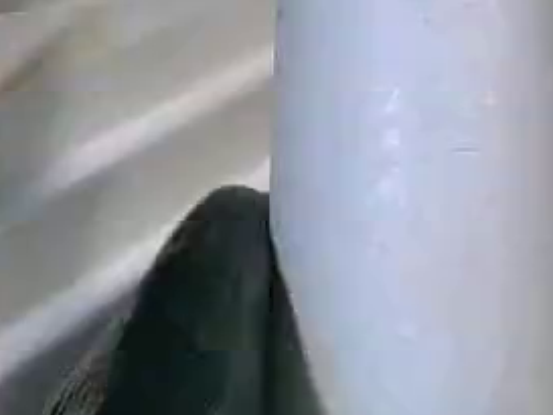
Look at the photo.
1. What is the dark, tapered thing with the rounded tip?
It looks like a dark gripper finger, though the blur makes it hard to be certain.
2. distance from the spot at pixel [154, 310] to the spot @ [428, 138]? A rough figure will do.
~33 millimeters
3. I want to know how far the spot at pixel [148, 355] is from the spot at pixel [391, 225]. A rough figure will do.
~28 millimeters
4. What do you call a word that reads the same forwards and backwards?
A word that reads the same in both directions is called a palindrome.
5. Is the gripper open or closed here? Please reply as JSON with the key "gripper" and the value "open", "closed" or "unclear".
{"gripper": "unclear"}
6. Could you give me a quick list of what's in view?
smooth white rounded object, dark tapered shape, blurry pale background
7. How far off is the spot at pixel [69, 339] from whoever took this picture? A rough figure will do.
~208 millimeters
